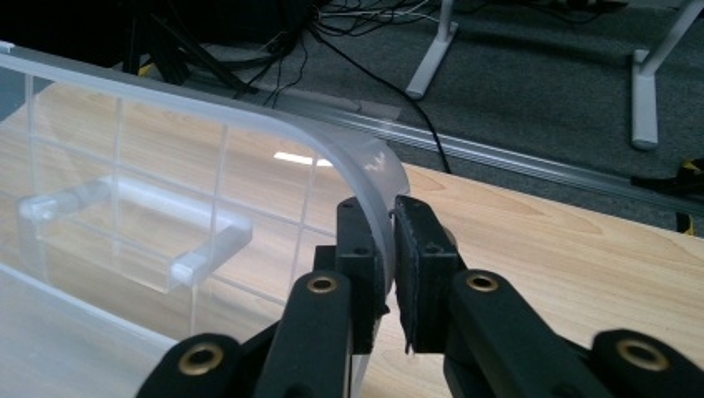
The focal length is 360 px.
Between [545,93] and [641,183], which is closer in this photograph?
[641,183]

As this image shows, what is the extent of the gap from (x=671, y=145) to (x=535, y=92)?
1.482 feet

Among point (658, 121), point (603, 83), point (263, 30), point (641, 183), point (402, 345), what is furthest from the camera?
point (263, 30)

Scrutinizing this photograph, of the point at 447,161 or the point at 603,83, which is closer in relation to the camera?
the point at 447,161

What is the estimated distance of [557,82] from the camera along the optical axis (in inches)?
53.25

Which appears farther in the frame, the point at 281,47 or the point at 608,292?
the point at 281,47

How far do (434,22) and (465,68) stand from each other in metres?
0.36

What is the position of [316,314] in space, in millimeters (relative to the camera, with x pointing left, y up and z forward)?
(6, -20, 63)

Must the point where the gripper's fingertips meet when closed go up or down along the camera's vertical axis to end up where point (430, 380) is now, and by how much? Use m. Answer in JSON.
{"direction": "down", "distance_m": 0.125}

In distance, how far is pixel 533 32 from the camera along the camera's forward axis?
60.11 inches

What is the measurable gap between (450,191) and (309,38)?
1.49m

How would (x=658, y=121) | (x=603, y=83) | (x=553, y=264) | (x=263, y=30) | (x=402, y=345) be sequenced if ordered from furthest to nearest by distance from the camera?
1. (x=263, y=30)
2. (x=603, y=83)
3. (x=658, y=121)
4. (x=553, y=264)
5. (x=402, y=345)

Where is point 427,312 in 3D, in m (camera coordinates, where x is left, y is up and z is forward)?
(-0.017, -0.025, 0.079)

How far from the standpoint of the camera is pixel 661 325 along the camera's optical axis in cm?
27.5

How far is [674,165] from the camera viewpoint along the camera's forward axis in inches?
43.95

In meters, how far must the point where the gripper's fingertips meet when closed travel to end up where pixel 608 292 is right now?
0.28

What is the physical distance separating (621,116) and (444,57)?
67.2cm

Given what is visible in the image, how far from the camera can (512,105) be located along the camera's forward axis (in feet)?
4.27

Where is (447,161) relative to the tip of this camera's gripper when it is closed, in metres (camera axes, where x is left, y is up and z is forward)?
(-0.311, 0.136, 1.082)

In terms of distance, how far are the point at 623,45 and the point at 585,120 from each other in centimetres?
49.4

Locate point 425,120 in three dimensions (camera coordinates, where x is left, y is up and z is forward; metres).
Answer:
(-0.269, 0.287, 1.288)

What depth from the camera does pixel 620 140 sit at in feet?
3.88

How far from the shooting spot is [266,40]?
1.53 m

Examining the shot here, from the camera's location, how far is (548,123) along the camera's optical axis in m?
1.24

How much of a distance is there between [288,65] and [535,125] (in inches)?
39.44

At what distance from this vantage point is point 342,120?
133.1 centimetres

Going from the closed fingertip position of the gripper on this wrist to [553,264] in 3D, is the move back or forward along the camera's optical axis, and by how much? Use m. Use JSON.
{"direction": "forward", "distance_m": 0.195}
